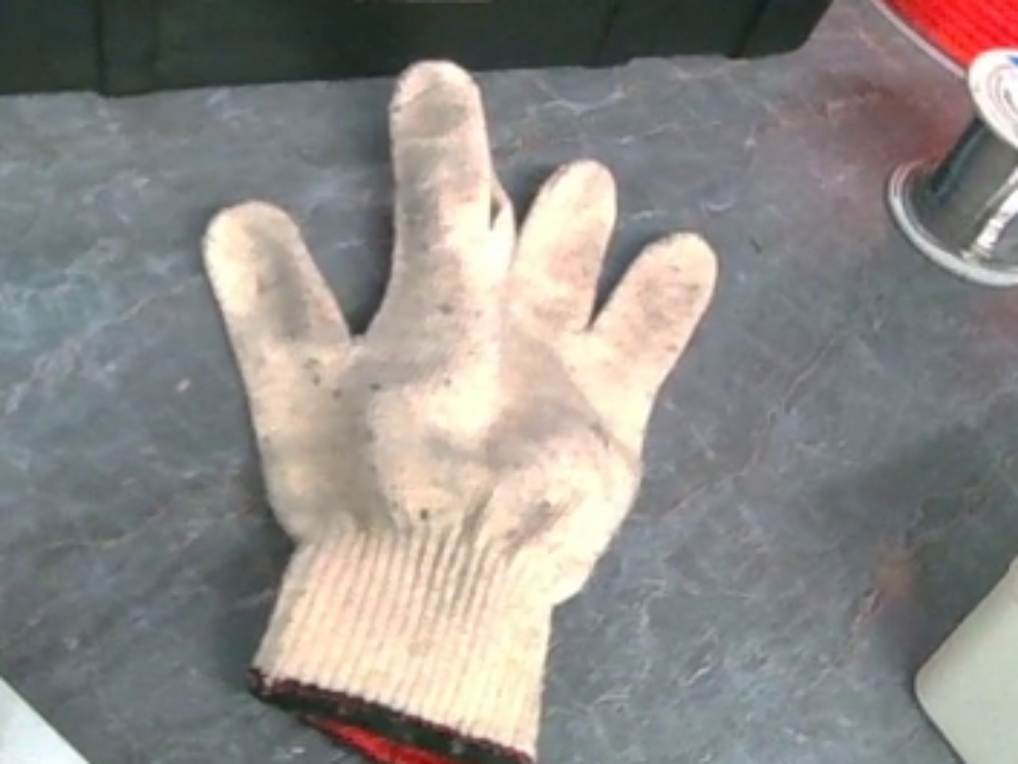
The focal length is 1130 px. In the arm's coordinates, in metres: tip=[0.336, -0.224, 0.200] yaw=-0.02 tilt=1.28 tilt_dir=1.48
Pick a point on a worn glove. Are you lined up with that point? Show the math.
Worn glove: pixel (445, 382)
Going straight down, the gripper lands: below the picture
Gap right in the picture ≈ 0.011 m
Gap up in the picture ≈ 0.147 m
Picture right, in the arm's axes = (cos(yaw), sin(yaw)) = (cos(-0.02), sin(-0.02)) = (1.000, -0.020)
Picture up, in the arm's axes = (-sin(yaw), cos(yaw)) = (0.020, 1.000)
Move = gap right × picture right + gap up × picture up = 0.011 × (1.000, -0.020) + 0.147 × (0.020, 1.000) = (0.014, 0.147) m
Target = tip + move = (0.336, -0.224) + (0.014, 0.147) = (0.350, -0.077) m
Distance to move = √(0.014² + 0.147²) = 0.148 m
Lined up (within 0.02 m)? 0.148 ≥ 0.02, so no
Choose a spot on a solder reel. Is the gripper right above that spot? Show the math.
Solder reel: pixel (1007, 157)
Going straight down, the gripper lands: below the picture
Gap right in the picture ≈ 0.202 m
Gap up in the picture ≈ 0.262 m
Picture right, in the arm's axes = (cos(yaw), sin(yaw)) = (cos(-0.02), sin(-0.02)) = (1.000, -0.020)
Picture up, in the arm's axes = (-sin(yaw), cos(yaw)) = (0.020, 1.000)
Move = gap right × picture right + gap up × picture up = 0.202 × (1.000, -0.020) + 0.262 × (0.020, 1.000) = (0.207, 0.258) m
Target = tip + move = (0.336, -0.224) + (0.207, 0.258) = (0.543, 0.034) m
Distance to move = √(0.207² + 0.258²) = 0.331 m
Lined up (within 0.02 m)? 0.331 ≥ 0.02, so no
